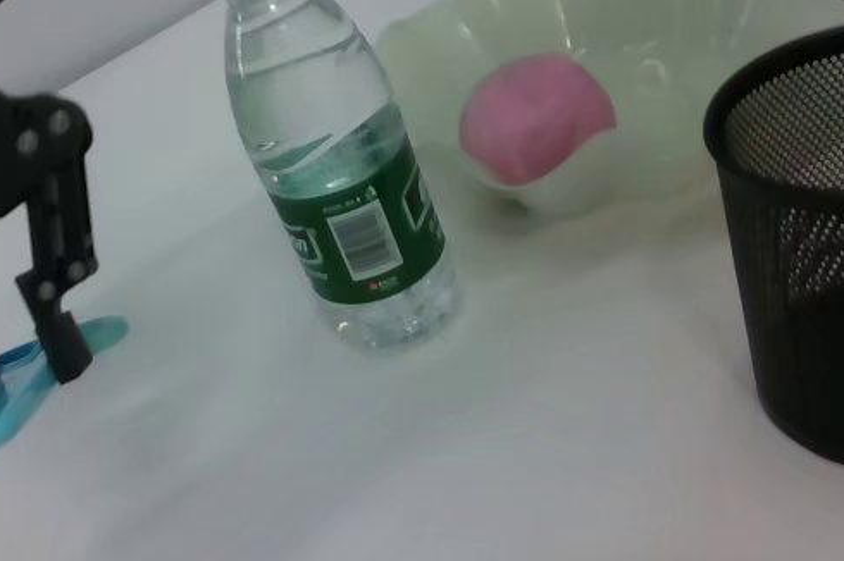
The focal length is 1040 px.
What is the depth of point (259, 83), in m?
0.37
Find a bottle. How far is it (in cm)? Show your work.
Location: (316, 112)
Endpoints: (251, 158), (391, 95)
Size in the image = √((391 − 251)² + (158 − 95)²) = 154 px
True size ≈ 5.6 cm
Depth = focal length × true size ÷ size in the image = 1040 × 5.6 ÷ 154 = 37.8 cm
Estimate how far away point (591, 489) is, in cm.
33.6
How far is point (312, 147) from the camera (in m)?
0.37
